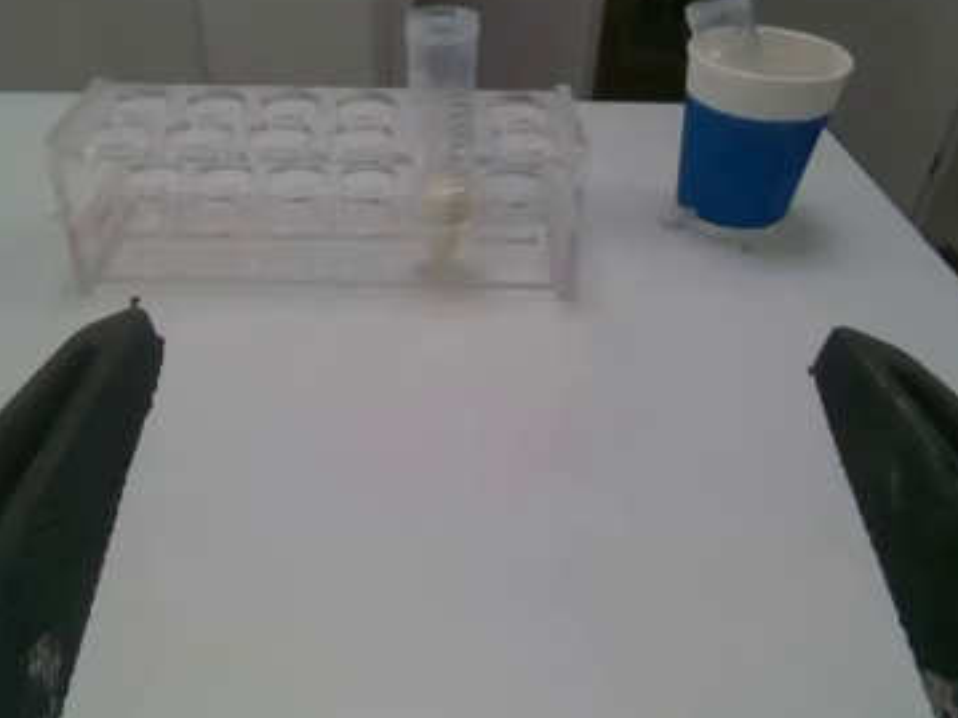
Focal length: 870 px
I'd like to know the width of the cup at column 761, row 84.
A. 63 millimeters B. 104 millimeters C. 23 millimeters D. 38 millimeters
A.
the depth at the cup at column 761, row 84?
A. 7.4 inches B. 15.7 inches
B.
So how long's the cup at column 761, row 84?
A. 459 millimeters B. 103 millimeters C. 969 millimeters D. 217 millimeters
B.
